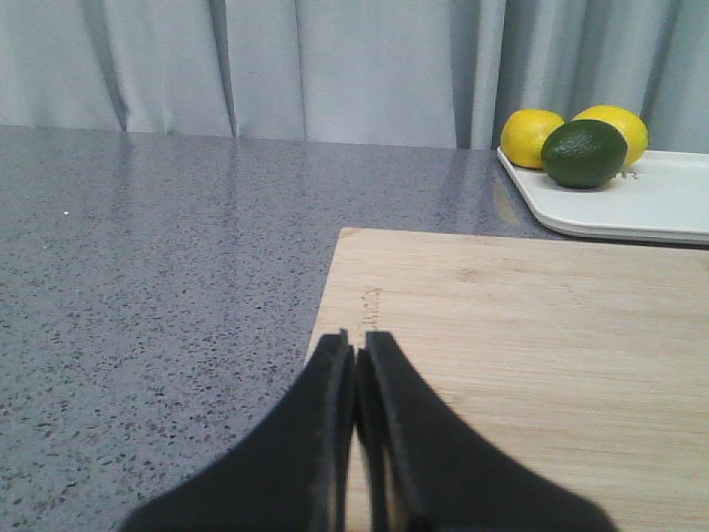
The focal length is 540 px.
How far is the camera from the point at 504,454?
72 millimetres

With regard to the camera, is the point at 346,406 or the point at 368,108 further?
the point at 368,108

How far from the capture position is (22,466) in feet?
0.65

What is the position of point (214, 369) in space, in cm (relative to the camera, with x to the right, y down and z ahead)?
(-6.5, 5.9, 25.3)

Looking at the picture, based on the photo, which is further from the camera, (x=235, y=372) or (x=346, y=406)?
(x=235, y=372)

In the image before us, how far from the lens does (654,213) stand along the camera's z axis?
1.551 feet

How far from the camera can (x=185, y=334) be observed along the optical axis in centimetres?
27.9

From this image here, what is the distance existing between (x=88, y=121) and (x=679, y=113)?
0.74m

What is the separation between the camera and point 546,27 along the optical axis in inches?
25.23

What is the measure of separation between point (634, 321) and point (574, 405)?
0.09 meters

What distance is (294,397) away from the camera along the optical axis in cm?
9.0

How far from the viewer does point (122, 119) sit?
2.266 ft

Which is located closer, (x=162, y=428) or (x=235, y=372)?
(x=162, y=428)

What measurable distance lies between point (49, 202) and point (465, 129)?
1.550 ft

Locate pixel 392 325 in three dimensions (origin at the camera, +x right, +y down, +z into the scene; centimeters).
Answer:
(1.8, 4.1, 26.6)

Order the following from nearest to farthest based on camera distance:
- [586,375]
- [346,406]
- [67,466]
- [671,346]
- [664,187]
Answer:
1. [346,406]
2. [67,466]
3. [586,375]
4. [671,346]
5. [664,187]

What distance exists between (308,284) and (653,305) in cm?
19.3

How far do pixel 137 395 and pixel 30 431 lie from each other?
0.133ft

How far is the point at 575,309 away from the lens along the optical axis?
0.941ft

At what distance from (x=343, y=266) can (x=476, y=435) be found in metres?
0.24

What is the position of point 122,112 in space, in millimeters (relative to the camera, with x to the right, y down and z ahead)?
(-294, -162, 689)

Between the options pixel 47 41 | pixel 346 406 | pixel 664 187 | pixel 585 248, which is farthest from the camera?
pixel 47 41

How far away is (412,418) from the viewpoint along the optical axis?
0.08 m
